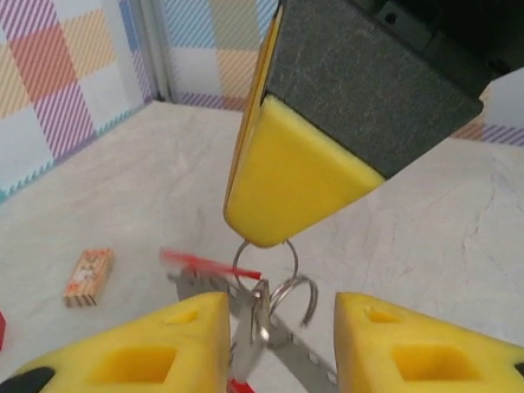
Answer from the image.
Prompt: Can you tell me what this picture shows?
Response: Yellow gripper fingers hover around a bunch of metal items on rings, with a small patterned block lying nearby on a pale surface.

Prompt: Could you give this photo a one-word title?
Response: Reaching

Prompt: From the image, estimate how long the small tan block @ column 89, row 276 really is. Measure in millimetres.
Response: 61 mm

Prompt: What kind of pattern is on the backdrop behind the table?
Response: Colourful checks with striped patches

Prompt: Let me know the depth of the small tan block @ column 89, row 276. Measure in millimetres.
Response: 424 mm

